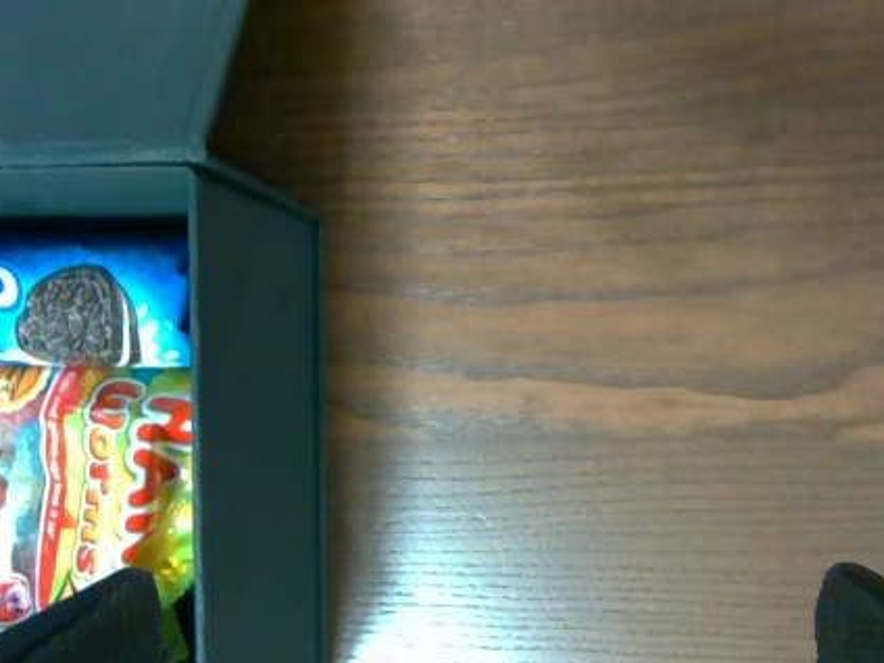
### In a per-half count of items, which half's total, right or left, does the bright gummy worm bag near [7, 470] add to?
Left.

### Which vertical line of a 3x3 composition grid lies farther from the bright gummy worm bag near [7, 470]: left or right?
Right.

